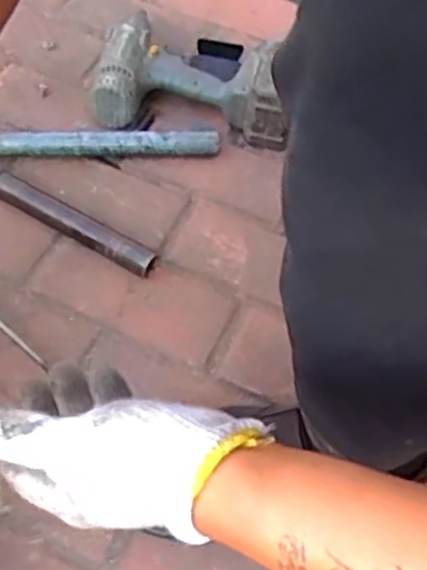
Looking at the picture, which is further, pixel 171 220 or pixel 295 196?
pixel 171 220

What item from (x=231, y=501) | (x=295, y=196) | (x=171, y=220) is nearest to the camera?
(x=231, y=501)

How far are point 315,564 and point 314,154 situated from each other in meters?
0.178

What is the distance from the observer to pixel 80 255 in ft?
2.406

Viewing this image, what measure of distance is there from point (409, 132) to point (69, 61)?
690mm

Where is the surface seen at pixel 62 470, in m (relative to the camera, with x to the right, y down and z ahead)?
(-0.075, 0.091, 0.344)

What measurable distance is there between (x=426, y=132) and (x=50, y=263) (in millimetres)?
499

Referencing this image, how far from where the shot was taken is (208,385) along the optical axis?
66.8cm

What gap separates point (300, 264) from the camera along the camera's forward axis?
390 millimetres

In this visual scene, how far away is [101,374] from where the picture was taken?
0.427 meters

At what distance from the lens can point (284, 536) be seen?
0.306 m

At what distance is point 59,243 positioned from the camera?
0.735 m

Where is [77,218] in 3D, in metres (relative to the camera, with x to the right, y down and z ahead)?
(-0.138, -0.067, 0.714)

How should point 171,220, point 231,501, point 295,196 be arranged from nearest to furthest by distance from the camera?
1. point 231,501
2. point 295,196
3. point 171,220

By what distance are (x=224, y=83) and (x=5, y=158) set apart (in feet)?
0.867

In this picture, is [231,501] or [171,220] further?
[171,220]

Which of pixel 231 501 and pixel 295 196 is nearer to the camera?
pixel 231 501

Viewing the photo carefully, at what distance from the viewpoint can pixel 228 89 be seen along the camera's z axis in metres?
0.834

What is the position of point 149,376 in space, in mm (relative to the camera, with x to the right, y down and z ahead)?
(-61, 85, 665)

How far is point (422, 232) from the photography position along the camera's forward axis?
32.8 centimetres

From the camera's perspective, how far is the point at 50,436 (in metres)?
0.344

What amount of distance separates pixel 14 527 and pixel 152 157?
0.429 metres

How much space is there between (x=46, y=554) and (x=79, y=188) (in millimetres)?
396
